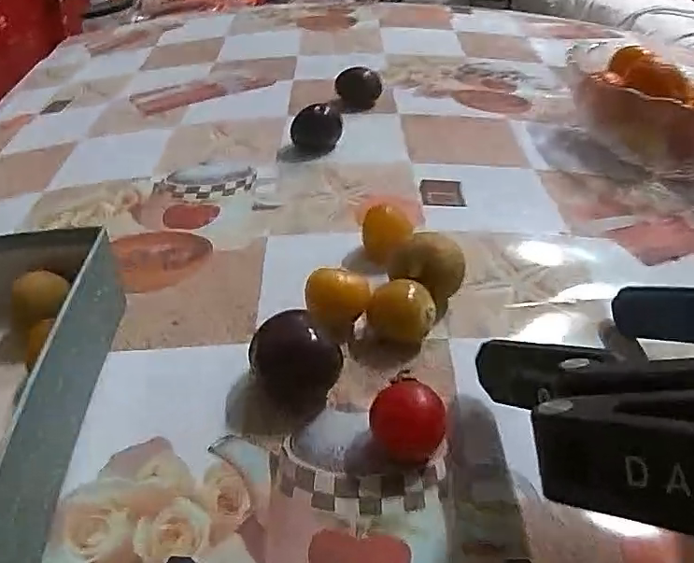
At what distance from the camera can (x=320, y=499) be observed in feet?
0.49

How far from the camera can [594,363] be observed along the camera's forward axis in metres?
0.12

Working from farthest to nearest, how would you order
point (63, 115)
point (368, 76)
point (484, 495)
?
1. point (63, 115)
2. point (368, 76)
3. point (484, 495)

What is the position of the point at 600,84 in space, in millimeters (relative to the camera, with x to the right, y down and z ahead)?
(135, -115, 284)

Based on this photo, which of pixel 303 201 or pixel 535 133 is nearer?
pixel 303 201

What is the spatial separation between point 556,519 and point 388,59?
37.0 cm

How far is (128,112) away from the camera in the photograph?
14.40 inches

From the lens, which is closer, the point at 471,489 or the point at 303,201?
the point at 471,489

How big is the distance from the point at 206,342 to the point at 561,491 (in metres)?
0.13

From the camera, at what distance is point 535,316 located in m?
0.20

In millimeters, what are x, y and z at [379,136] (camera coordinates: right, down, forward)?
(18, -82, 316)

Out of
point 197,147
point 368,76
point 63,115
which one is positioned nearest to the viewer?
point 197,147

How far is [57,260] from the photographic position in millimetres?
196

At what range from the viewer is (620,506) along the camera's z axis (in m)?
0.09

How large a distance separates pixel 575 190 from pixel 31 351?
253mm

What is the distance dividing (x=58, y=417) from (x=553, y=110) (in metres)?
0.34

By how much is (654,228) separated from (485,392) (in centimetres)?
14.7

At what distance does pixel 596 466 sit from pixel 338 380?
10.1cm

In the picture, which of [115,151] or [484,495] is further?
[115,151]

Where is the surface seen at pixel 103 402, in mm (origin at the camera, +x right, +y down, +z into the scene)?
(-81, 37, 175)

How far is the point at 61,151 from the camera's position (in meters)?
0.33

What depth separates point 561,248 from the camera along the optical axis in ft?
0.78

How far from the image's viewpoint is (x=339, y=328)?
192 millimetres
